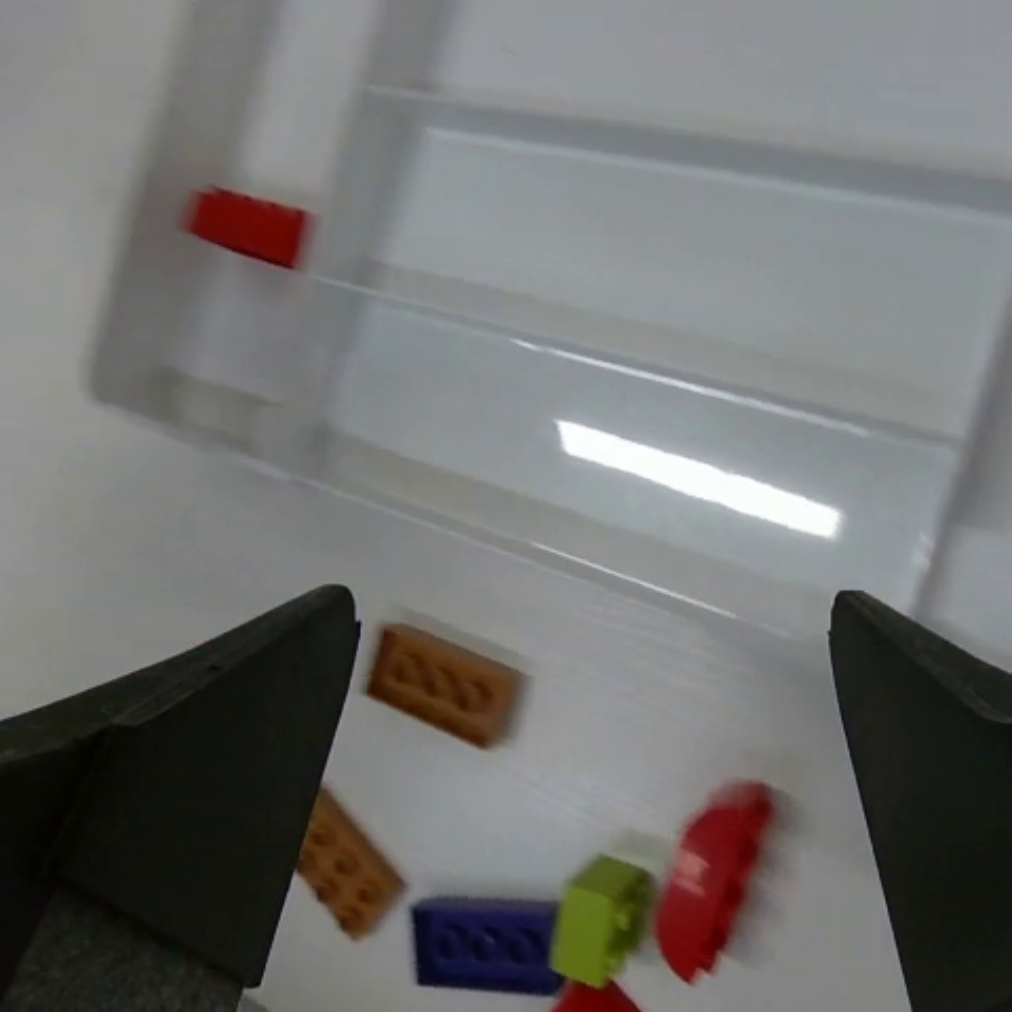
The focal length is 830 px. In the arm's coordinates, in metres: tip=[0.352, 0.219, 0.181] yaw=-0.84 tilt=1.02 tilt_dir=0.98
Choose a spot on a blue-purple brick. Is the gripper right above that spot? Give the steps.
Blue-purple brick: at (488, 943)
Spot straight below the gripper: (776, 593)
Error right in the picture ~ -0.115 m
Error up in the picture ~ -0.137 m
Picture right, in the arm's axes = (cos(yaw), sin(yaw)) = (cos(-0.84), sin(-0.84)) = (0.667, -0.745)
Picture up, in the arm's axes = (-sin(yaw), cos(yaw)) = (0.745, 0.667)
Move = error right * picture right + error up * picture up = -0.115 * (0.667, -0.745) + (-0.137) * (0.745, 0.667) = (-0.179, -0.006) m
Target = tip + move = (0.352, 0.219) + (-0.179, -0.006) = (0.173, 0.213) m
Length of the move = sqrt((-0.179)**2 + (-0.006)**2) = 0.179 m
Lined up (within 0.02 m)? 0.179 >= 0.02, so no
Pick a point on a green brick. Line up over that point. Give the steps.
Green brick: at (608, 922)
Spot straight below the gripper: (776, 593)
Error right in the picture ~ -0.055 m
Error up in the picture ~ -0.114 m
Picture right, in the arm's axes = (cos(yaw), sin(yaw)) = (cos(-0.84), sin(-0.84)) = (0.667, -0.745)
Picture up, in the arm's axes = (-sin(yaw), cos(yaw)) = (0.745, 0.667)
Move = error right * picture right + error up * picture up = -0.055 * (0.667, -0.745) + (-0.114) * (0.745, 0.667) = (-0.122, -0.035) m
Target = tip + move = (0.352, 0.219) + (-0.122, -0.035) = (0.230, 0.184) m
Length of the move = sqrt((-0.122)**2 + (-0.035)**2) = 0.127 m
Lined up before moving (within 0.02 m)? 0.127 >= 0.02, so no
